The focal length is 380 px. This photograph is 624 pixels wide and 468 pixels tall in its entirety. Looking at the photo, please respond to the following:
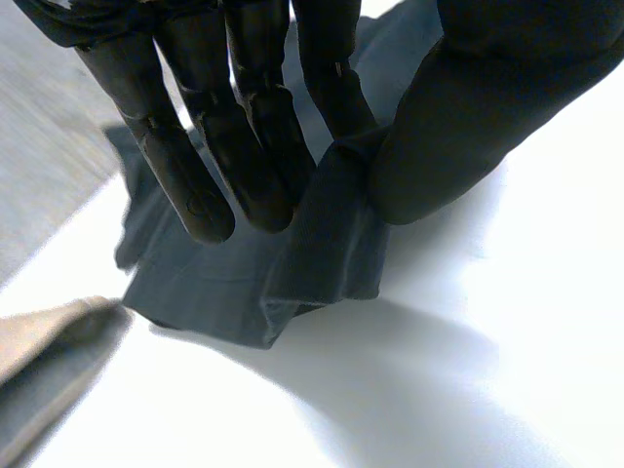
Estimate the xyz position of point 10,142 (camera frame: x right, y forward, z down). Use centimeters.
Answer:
(-45.9, 57.5, -14.3)

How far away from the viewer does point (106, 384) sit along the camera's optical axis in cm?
27.1

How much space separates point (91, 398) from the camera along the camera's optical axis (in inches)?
10.57

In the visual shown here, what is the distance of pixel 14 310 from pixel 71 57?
406 mm

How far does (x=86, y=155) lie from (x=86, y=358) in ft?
1.555

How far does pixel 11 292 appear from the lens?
550mm

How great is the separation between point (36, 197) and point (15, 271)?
122 mm

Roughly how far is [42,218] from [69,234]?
7.6 cm

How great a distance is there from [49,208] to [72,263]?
20.1cm

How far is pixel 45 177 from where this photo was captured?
61.1 cm

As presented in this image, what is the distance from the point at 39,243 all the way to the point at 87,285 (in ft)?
0.965

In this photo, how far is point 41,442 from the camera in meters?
0.258

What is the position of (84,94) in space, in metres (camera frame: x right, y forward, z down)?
(-0.381, 0.631, -0.239)

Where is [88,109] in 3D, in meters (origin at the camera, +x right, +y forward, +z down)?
(-0.378, 0.638, -0.215)

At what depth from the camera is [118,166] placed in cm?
68.3

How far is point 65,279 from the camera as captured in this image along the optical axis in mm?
457

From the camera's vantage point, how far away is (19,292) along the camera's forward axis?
52.6cm

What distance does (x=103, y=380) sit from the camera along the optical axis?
0.900ft
